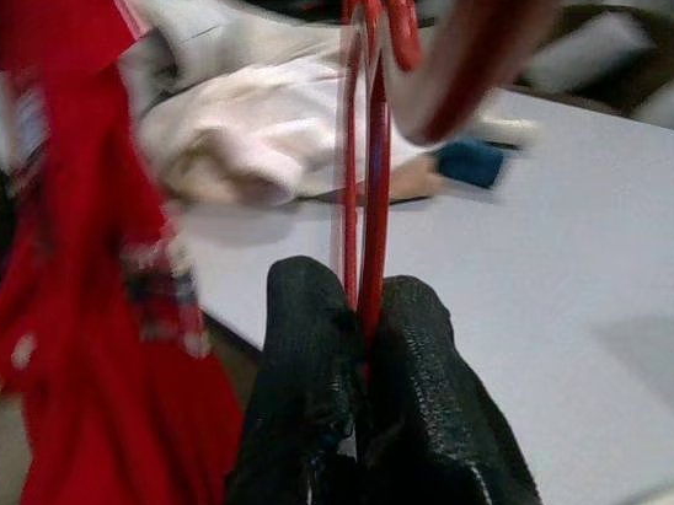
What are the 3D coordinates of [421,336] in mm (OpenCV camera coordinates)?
(12, 12, 73)

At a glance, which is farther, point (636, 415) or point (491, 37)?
point (636, 415)

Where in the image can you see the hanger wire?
(362,168)

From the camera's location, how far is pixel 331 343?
2.71 inches

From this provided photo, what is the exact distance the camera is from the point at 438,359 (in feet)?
0.225

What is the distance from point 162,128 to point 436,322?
402mm

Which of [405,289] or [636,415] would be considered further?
[636,415]

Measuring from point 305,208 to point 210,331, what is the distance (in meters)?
0.155

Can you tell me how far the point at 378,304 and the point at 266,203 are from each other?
342 millimetres

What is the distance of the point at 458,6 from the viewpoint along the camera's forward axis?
6.4 centimetres

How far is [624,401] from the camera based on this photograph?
0.267 m

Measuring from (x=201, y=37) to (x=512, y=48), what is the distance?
453 mm

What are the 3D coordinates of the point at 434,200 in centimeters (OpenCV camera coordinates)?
(8.8, -4.6, 45.2)

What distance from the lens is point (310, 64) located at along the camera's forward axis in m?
0.492

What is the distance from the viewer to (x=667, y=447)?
0.794ft

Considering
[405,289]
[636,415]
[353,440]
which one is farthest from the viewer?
[636,415]

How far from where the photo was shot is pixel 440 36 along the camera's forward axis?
2.63 inches

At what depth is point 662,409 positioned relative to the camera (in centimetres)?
26.3
